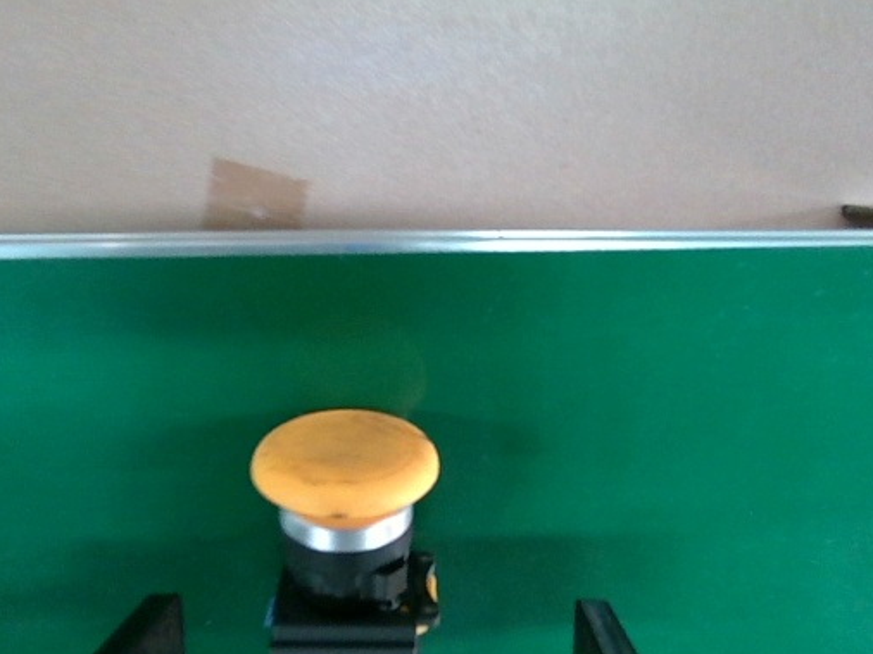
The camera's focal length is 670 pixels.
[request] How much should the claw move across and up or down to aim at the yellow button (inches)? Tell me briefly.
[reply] 0.3 inches to the left and 1.7 inches up.
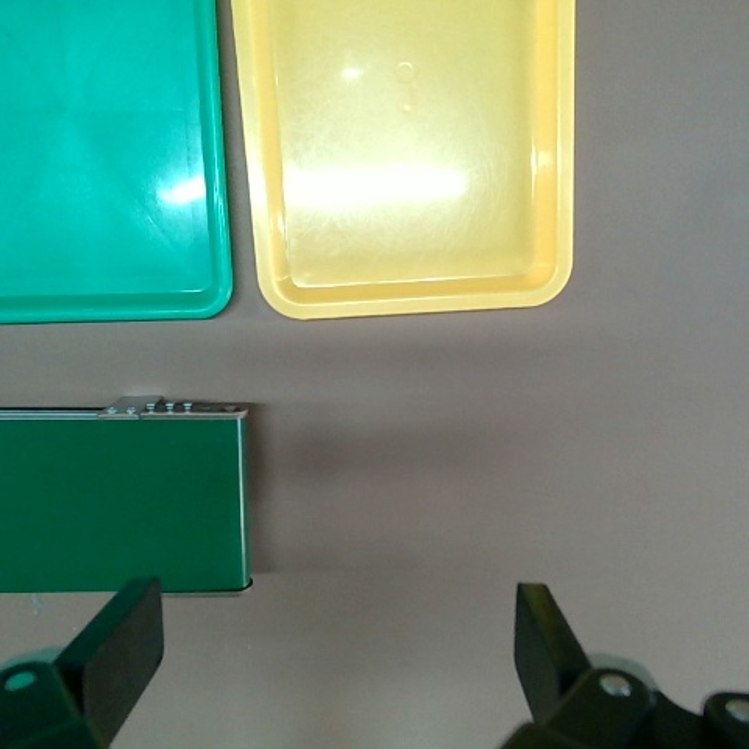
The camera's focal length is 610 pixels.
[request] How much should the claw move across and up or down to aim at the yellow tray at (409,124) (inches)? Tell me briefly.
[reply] 1.4 inches to the right and 9.1 inches up.
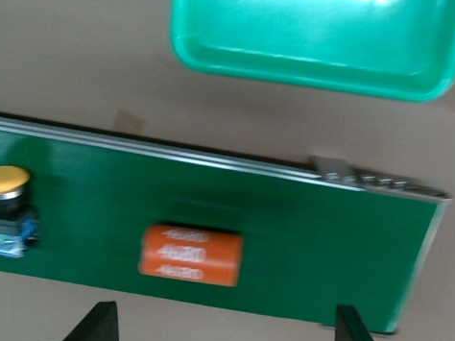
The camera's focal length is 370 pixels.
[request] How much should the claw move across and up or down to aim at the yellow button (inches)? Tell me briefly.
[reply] 8.0 inches to the left and 1.6 inches up.
